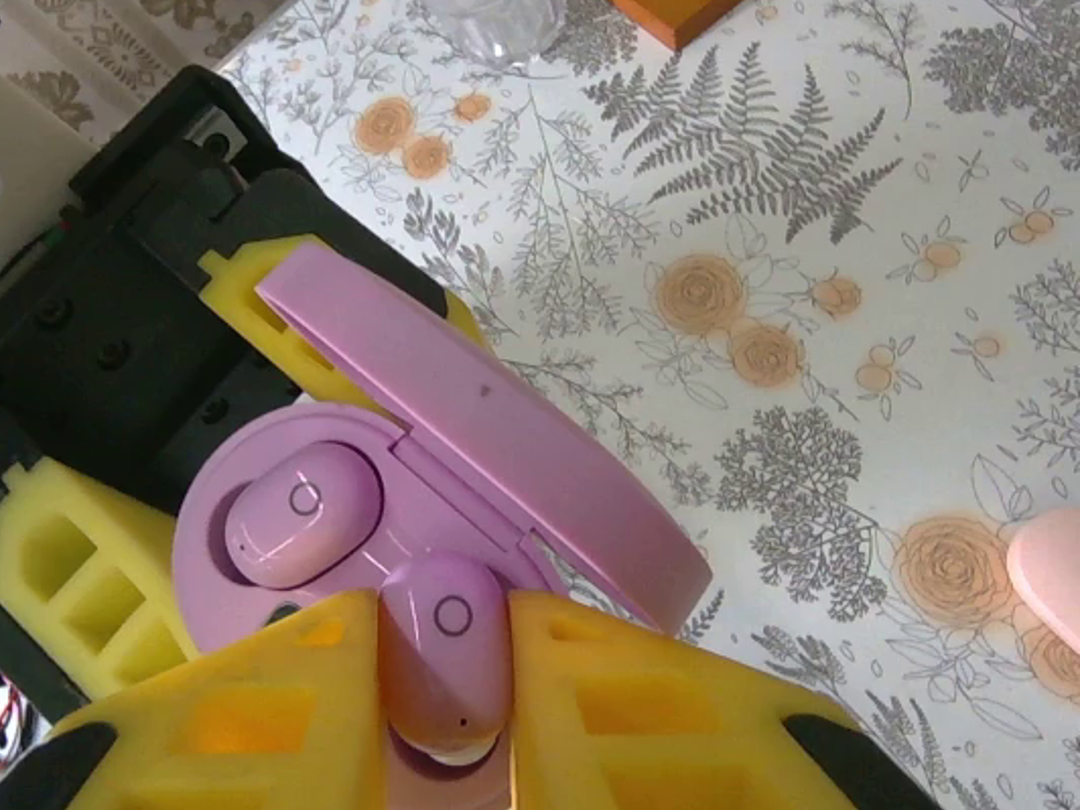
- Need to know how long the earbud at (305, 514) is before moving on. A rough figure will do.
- 2 cm
